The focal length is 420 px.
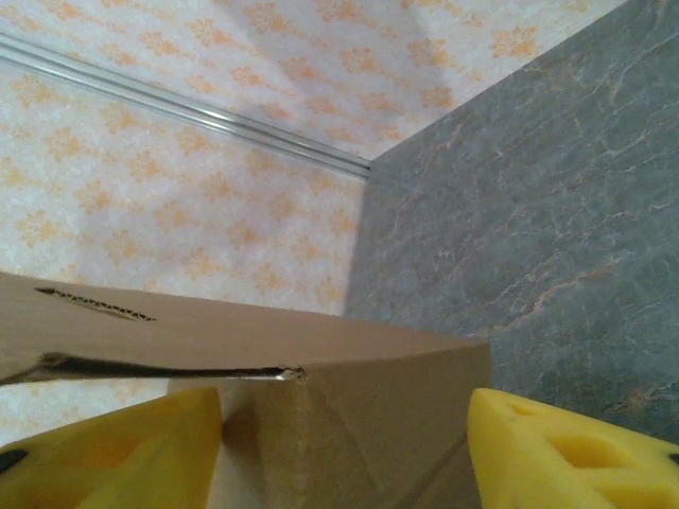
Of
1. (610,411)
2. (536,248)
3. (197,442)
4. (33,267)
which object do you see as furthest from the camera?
(33,267)

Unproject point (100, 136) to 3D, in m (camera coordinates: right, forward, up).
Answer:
(-0.403, 0.680, 0.190)

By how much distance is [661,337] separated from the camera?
0.28 meters

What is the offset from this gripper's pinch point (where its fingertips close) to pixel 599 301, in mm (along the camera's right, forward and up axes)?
(204, 235, -5)

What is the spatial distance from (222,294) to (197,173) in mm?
220

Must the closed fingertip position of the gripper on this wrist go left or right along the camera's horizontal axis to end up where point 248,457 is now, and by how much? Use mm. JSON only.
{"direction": "left", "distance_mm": 22}

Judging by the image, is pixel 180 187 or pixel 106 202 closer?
pixel 106 202

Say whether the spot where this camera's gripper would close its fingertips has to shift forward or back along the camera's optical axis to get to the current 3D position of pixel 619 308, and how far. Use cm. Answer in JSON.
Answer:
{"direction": "forward", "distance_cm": 22.0}

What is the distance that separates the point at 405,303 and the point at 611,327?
1.005 feet

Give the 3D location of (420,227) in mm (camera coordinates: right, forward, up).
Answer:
(113, 609, 35)

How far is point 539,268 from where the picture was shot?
0.39m

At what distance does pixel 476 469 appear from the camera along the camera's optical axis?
89 millimetres

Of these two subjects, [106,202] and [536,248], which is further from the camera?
[106,202]

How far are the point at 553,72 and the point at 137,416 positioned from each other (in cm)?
49.2

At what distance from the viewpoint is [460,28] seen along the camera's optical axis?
1.453 feet

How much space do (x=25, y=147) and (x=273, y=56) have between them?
41.9cm

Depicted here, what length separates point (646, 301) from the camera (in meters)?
0.30

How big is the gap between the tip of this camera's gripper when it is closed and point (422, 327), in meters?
0.47

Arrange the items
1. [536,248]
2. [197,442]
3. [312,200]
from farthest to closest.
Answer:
[312,200], [536,248], [197,442]

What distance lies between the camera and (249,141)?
2.543ft

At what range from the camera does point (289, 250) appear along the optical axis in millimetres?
793

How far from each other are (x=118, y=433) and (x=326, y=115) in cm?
67.5

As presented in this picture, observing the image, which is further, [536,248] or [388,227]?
[388,227]

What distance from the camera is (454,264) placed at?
513 millimetres

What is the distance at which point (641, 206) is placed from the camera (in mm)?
316

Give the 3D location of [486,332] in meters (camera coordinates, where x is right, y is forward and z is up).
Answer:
(0.150, 0.436, -0.086)

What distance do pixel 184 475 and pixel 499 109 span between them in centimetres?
52.3
